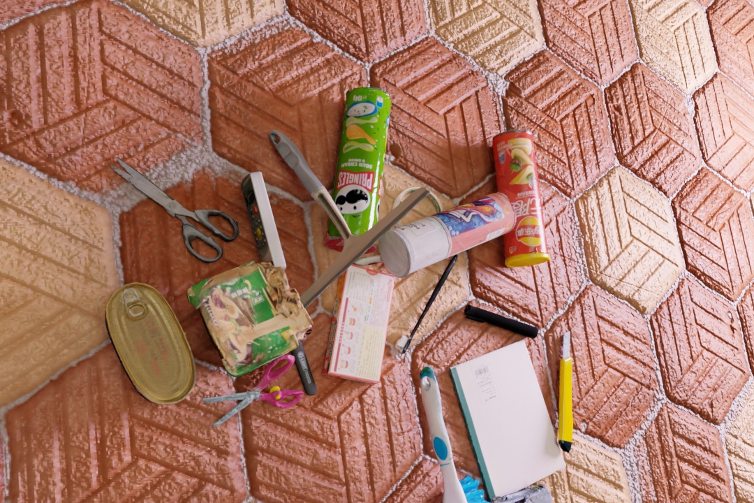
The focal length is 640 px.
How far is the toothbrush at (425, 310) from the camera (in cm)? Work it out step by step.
Edges: (456, 254), (401, 354)
True span across the line of sight ~ 17.0 cm
Apparent span = sqrt((456 - 401)**2 + (354 - 254)**2) = 114 px
Distance from the camera = focal length * true span / apparent span = 640 * 17.0 / 114 = 95.4 cm
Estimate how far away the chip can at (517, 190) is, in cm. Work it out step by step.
Edges: (513, 130), (528, 265)
True span across the line of sight ~ 22.1 cm
Apparent span = sqrt((528 - 513)**2 + (265 - 130)**2) = 136 px
Distance from the camera = focal length * true span / apparent span = 640 * 22.1 / 136 = 104.0 cm
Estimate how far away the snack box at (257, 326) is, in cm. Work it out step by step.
Edges: (226, 270), (271, 360)
True span across the line of sight ~ 12.1 cm
Apparent span = sqrt((271 - 226)**2 + (360 - 270)**2) = 101 px
Distance from the camera = focal length * true span / apparent span = 640 * 12.1 / 101 = 76.7 cm
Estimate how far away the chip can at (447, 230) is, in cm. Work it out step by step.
Edges: (381, 260), (511, 206)
True span across the line of sight ~ 20.9 cm
Apparent span = sqrt((511 - 381)**2 + (260 - 206)**2) = 141 px
Distance from the camera = focal length * true span / apparent span = 640 * 20.9 / 141 = 94.9 cm
